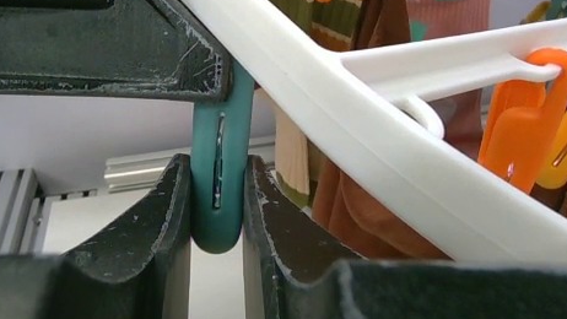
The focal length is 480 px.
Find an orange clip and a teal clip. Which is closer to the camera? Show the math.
Orange clip: at (524, 114), depth ≈ 15.9 cm
Teal clip: at (222, 124), depth ≈ 12.0 cm
Depths: 12.0 < 15.9
Closer: teal clip
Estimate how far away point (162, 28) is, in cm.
11.5
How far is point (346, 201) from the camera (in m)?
0.330
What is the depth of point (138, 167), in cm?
62.9
